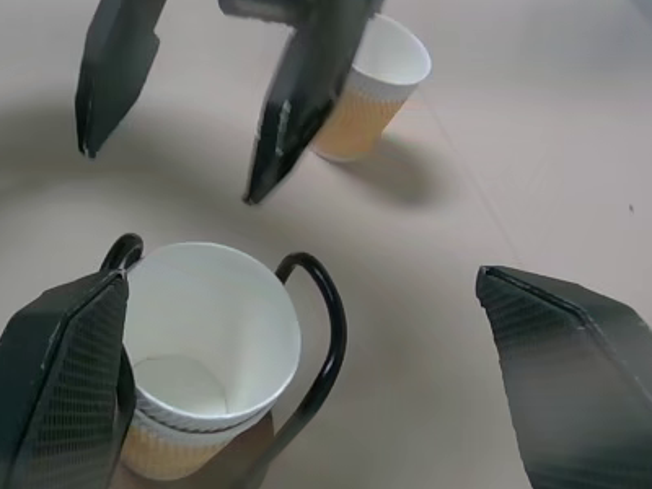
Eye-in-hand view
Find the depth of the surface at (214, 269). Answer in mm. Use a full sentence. From the viewpoint of this photo, the surface at (214, 269) is 254 mm away.
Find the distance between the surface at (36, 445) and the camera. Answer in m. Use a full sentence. Along the camera's viewing axis, the surface at (36, 445) is 0.06 m out.
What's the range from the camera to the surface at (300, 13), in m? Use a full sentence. From where the picture was taken, the surface at (300, 13) is about 0.20 m away.
